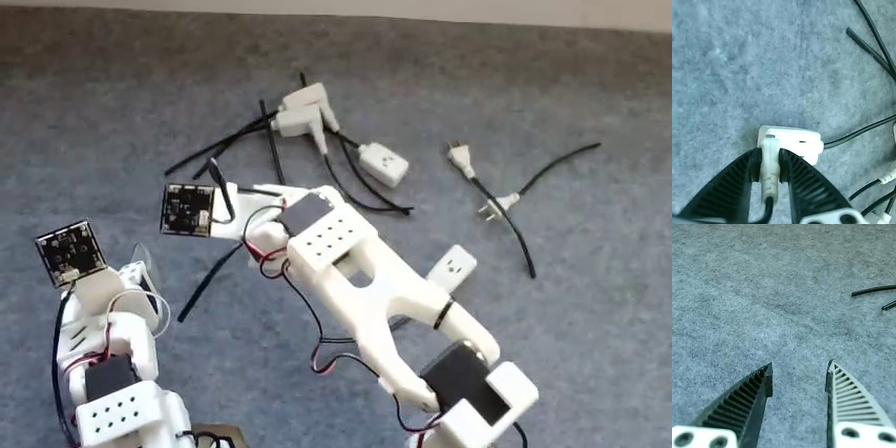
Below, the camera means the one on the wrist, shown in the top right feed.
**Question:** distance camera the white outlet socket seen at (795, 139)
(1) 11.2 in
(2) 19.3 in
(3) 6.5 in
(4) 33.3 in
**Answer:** (3)

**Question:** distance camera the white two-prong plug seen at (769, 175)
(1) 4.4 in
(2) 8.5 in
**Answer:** (1)

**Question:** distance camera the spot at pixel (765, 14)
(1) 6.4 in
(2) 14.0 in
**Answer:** (1)

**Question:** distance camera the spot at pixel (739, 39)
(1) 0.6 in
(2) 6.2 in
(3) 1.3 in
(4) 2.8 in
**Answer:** (2)

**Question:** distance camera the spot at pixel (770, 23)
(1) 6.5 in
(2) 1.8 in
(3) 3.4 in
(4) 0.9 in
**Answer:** (1)

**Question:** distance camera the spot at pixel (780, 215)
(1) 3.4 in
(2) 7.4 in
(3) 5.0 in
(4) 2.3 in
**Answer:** (2)

